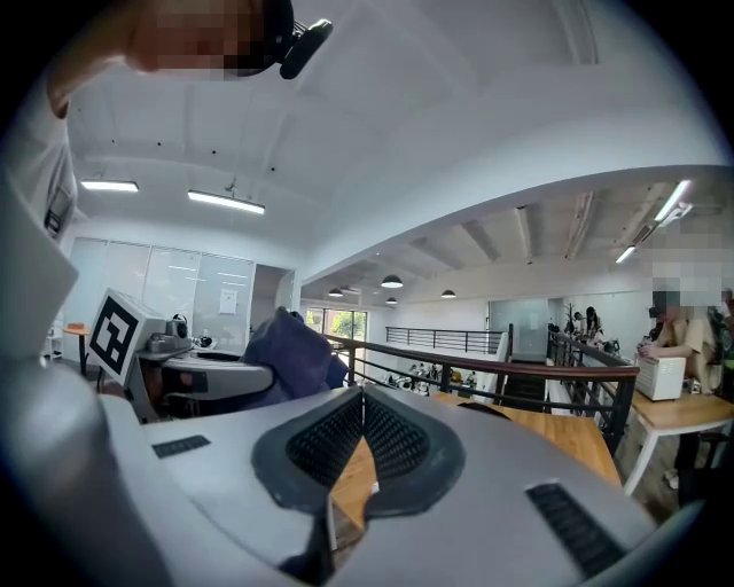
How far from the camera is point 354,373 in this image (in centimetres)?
214.2

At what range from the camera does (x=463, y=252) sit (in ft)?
16.168

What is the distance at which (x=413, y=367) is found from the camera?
20.646 feet

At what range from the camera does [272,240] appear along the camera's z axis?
3.363m

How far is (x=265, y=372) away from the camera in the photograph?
140 mm

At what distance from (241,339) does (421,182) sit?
3.891 metres

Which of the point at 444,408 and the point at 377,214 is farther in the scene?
the point at 377,214

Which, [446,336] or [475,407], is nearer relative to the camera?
[475,407]

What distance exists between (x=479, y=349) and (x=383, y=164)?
20.941 feet

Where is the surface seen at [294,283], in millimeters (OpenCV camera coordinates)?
(-1640, -378, 3673)

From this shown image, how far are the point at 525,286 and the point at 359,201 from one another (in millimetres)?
5750

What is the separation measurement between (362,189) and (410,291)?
575.8 cm

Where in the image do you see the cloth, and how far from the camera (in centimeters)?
(295,354), 15.9 centimeters

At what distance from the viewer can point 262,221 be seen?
317.8 centimetres

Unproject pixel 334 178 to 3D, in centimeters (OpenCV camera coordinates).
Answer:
(-59.2, -217.6, 266.5)

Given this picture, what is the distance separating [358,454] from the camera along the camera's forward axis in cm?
51.4

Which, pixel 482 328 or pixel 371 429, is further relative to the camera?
pixel 482 328

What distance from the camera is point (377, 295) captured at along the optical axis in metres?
7.482
